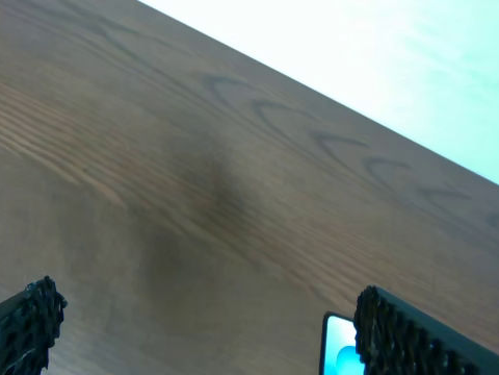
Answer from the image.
What's the remaining forward stroke to the phone, in centimeters? Tell me briefly.
18.6cm in the pointing direction.
Is the phone left or right of the robot hand? Tell me briefly.
Going by the photo, right.
End effector frame, image vertical: up or down toward the phone? Tell me briefly.
Down, toward the phone.
